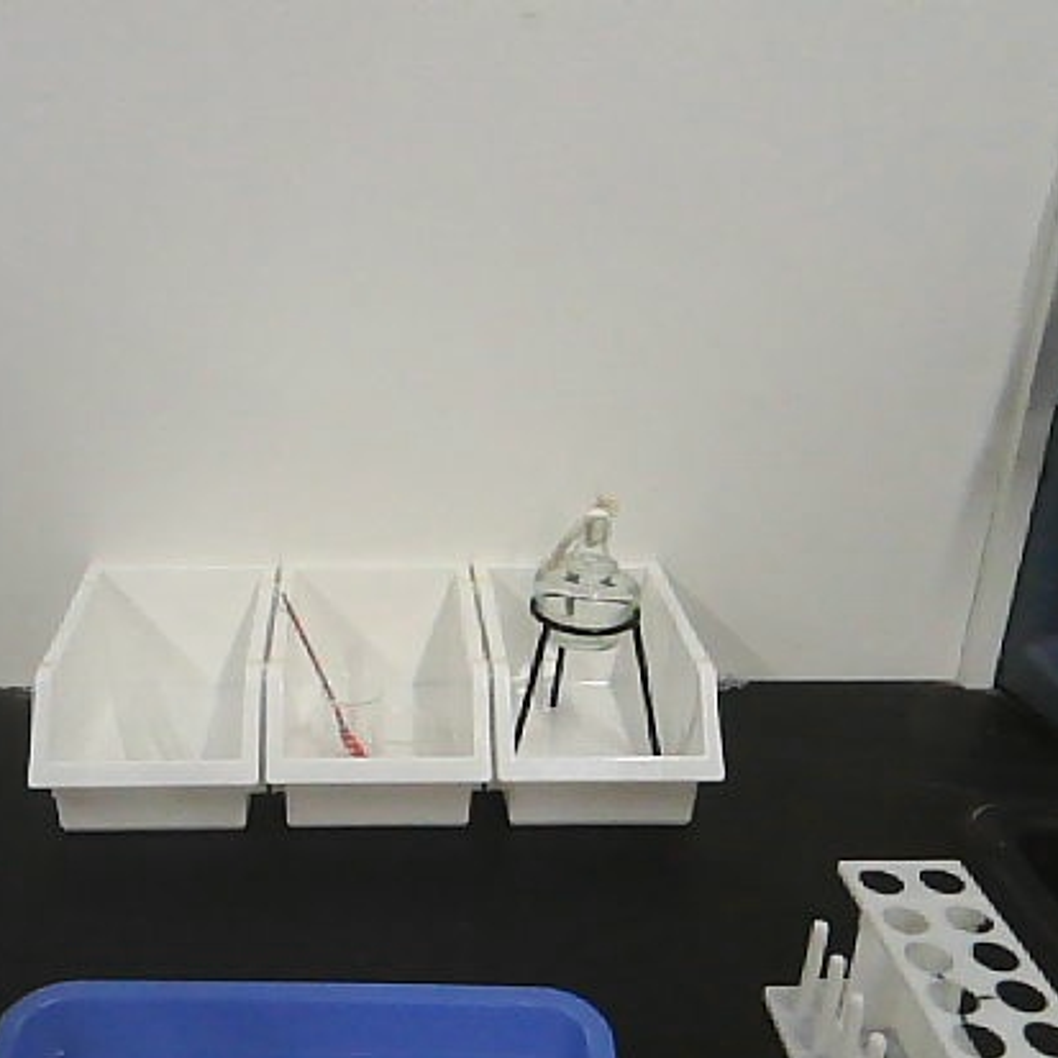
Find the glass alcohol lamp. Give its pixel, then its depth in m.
(585, 598), 0.937 m
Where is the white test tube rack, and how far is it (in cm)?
(938, 1018), 60.3 cm
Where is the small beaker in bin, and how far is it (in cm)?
(329, 739), 98.7 cm
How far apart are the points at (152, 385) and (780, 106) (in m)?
0.504
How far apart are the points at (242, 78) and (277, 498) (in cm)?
31.1
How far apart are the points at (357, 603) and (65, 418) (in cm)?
27.3
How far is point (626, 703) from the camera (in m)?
1.045
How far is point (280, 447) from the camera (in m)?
0.996
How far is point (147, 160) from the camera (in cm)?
90.4
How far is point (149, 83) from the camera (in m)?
0.888
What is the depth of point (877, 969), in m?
0.699
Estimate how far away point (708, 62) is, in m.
0.891
